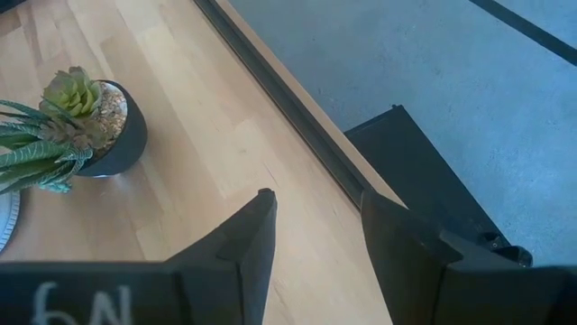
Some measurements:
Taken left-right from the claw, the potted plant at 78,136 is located 7.2 inches left.
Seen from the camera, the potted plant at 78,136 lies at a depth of 9.5 inches.
